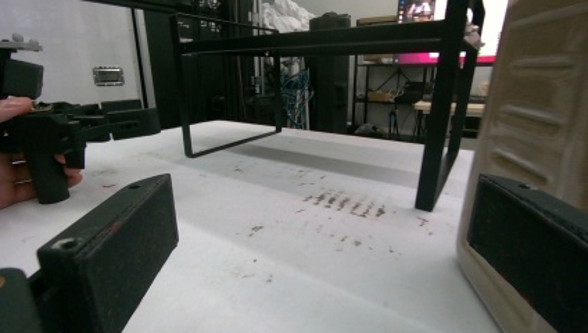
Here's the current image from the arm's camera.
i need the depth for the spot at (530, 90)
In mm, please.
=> 119 millimeters.
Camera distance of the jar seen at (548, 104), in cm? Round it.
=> 11 centimeters.
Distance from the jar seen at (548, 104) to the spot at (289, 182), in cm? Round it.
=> 24 centimeters.
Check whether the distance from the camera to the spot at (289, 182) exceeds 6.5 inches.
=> Yes.
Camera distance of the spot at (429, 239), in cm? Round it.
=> 21 centimeters.
